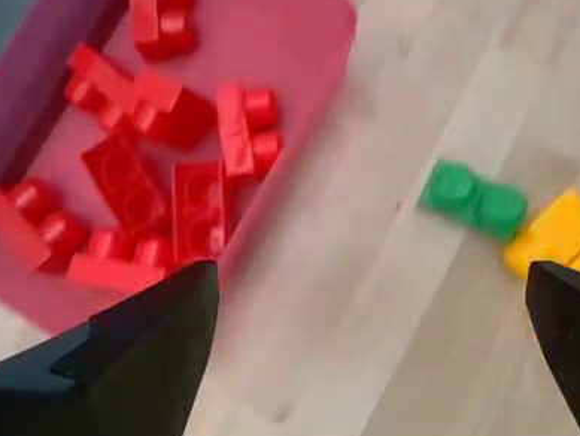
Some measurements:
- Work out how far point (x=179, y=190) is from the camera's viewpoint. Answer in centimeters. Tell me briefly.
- Its depth is about 30.7 centimetres.
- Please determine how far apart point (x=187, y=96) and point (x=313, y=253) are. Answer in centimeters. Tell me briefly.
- About 12.9 centimetres, straight-line.
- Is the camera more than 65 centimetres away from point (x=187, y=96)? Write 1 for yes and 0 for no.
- 0
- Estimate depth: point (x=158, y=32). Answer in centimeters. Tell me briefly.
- Estimated at 32.7 centimetres.
